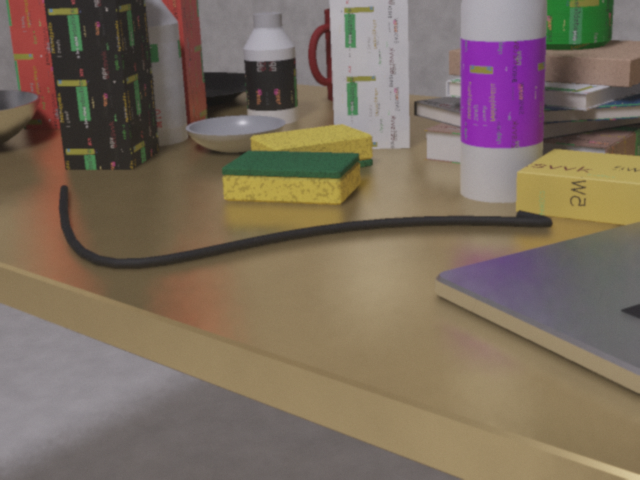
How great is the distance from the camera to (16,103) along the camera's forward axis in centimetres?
101.2

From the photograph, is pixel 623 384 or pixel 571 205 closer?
pixel 623 384

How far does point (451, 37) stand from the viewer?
3371mm

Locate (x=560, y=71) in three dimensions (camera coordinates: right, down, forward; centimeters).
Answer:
(19.9, -13.9, 79.2)

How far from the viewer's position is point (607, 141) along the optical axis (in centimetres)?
74.9

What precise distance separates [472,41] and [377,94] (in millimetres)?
198

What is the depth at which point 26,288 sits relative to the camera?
0.595 m

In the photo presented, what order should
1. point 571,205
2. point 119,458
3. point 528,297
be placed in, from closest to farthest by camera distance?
1. point 528,297
2. point 571,205
3. point 119,458

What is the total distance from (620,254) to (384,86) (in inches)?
14.38

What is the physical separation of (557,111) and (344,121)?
199 mm

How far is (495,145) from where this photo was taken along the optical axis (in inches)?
26.81

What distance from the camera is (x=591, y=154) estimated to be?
69.6 centimetres

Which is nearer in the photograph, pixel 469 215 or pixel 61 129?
pixel 469 215

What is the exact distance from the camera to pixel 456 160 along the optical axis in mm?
814

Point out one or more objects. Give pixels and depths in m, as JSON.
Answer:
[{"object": "bottle", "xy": [270, 69], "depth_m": 0.988}, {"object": "bowl", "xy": [233, 127], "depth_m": 0.941}]

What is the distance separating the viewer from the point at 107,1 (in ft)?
2.608

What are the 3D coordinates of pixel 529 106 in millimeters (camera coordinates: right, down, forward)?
(147, -94, 675)

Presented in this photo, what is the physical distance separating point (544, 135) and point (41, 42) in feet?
1.782
